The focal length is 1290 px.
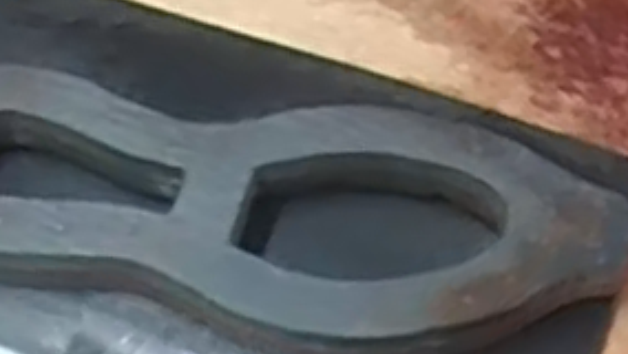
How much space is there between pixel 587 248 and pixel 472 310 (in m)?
0.044

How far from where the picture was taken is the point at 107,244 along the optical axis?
41.2 centimetres

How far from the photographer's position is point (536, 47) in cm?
51.1

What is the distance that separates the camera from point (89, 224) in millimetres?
419

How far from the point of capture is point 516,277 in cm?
40.8

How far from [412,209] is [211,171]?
7.1cm

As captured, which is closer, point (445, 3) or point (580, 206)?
point (580, 206)

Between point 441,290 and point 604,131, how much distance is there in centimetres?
11.7

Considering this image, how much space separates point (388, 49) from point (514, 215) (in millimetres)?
114

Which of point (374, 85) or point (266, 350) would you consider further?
point (374, 85)

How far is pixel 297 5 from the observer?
1.725ft

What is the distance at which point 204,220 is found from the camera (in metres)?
0.419

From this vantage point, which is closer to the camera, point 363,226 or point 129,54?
point 363,226

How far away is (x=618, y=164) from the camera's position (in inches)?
18.42

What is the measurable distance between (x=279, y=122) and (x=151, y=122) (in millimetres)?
44

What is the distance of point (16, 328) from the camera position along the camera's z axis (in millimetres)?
424

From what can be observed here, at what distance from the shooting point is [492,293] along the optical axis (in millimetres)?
404

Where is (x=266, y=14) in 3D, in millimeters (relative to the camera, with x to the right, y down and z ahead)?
(-19, -66, 524)

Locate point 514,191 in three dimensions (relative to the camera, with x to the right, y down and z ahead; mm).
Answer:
(66, 5, 425)

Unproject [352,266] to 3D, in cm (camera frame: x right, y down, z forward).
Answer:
(1.3, 3.1, 44.6)

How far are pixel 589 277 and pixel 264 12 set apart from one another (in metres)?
0.186
